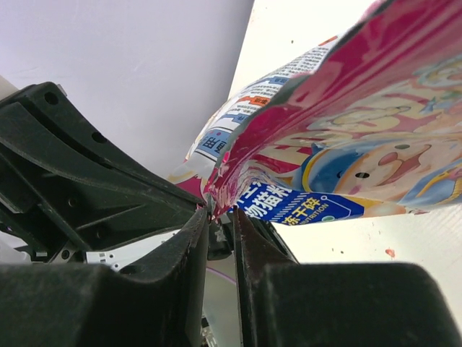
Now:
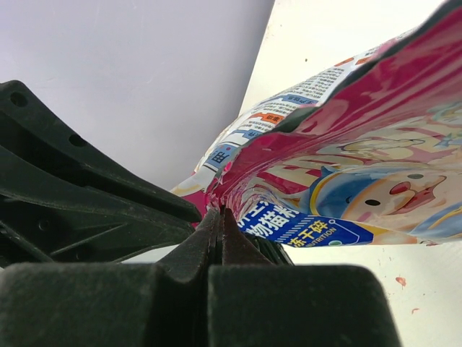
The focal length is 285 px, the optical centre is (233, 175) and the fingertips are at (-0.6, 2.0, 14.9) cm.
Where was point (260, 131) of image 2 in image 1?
[249, 114]
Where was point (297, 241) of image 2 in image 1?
[291, 219]
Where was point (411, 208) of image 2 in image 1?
[398, 176]
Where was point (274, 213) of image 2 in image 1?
[267, 193]
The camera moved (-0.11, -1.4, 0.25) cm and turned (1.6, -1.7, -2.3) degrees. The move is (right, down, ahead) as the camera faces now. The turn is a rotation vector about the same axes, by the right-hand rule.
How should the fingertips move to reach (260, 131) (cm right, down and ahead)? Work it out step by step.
In image 1: (249, 114)
Lens distortion: small
With the camera's turn undone = (249, 114) rotated by (-1.6, 1.7, 2.3) degrees = (260, 123)
Parallax in y = 123 - 131 = -8 px, too small to triangulate
Depth: about 23.1 cm
Right of the camera = (x - centre x) * depth / focal length = (260 - 233) * 23.1 / 285 = 2.2 cm
Down from the camera = (y - centre y) * depth / focal length = (131 - 175) * 23.1 / 285 = -3.6 cm
Offset = (right, down, depth) - fingertips = (2.2, -3.6, 23.1) - (-0.6, 2.0, 14.9) = (2.8, -5.6, 8.2) cm
Would closing now pinch that exact spot? no
